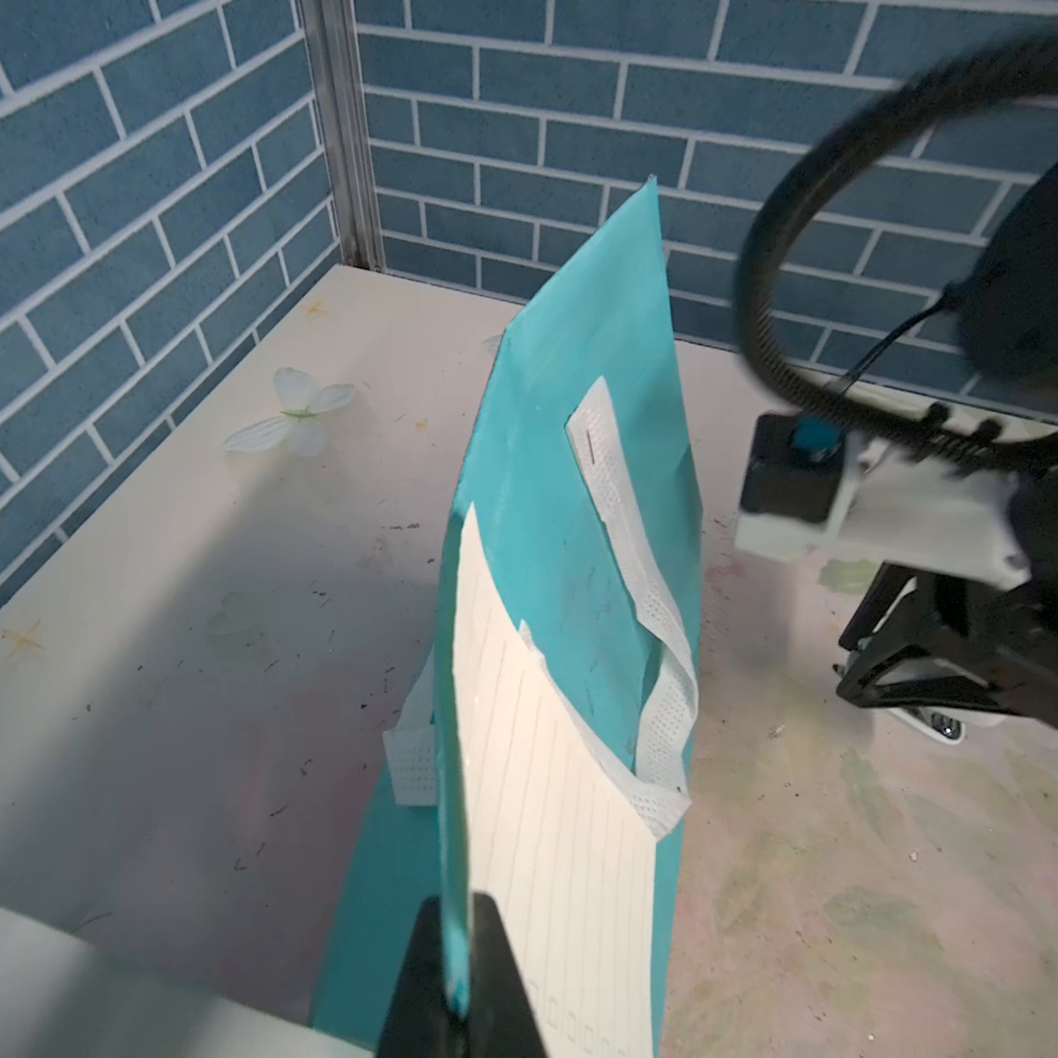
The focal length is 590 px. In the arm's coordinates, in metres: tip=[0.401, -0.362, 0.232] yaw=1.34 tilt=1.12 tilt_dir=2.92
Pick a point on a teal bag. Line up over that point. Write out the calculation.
Teal bag: pixel (578, 614)
Going straight down, the gripper lands at: (457, 904)
Error right in the image ≈ 0.036 m
Error up in the image ≈ 0.079 m
Image right, in the arm's axes = (cos(yaw), sin(yaw)) = (cos(1.34), sin(1.34)) = (0.229, 0.973)
Image up, in the arm's axes = (-sin(yaw), cos(yaw)) = (-0.973, 0.229)
Move = error right * image right + error up * image up = 0.036 * (0.229, 0.973) + 0.079 * (-0.973, 0.229) = (-0.069, 0.053) m
New position = tip + move = (0.401, -0.362) + (-0.069, 0.053) = (0.332, -0.309) m
Distance to move = sqrt((-0.069)^2 + 0.053^2) = 0.087 m
Lined up already (within 0.02 m)? 0.087 >= 0.02, so no
